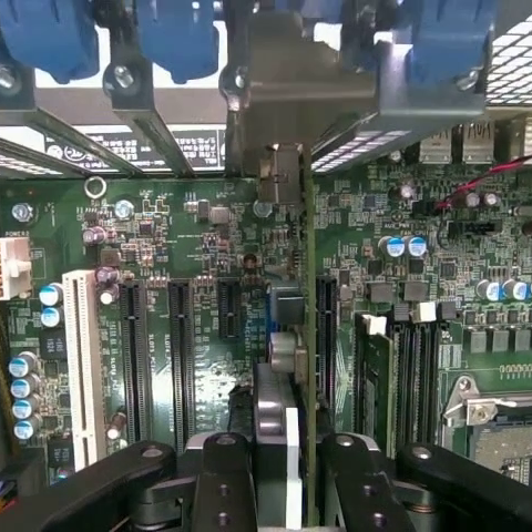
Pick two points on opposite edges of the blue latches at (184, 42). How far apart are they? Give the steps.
Real size: about 1.2 cm
Edge pixels: (140, 42), (218, 42)
Apparent size = 218 - 140 = 78 px
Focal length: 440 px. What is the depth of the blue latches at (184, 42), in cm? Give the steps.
Distance from the camera = focal length * real size / apparent size = 440 * 1.2 / 78 = 6.8 cm
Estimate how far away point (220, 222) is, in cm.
18.6
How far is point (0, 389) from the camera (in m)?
0.184
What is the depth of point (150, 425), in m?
0.192
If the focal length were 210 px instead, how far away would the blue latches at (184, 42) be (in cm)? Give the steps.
Distance from the camera = focal length * real size / apparent size = 210 * 1.2 / 78 = 3.2 cm
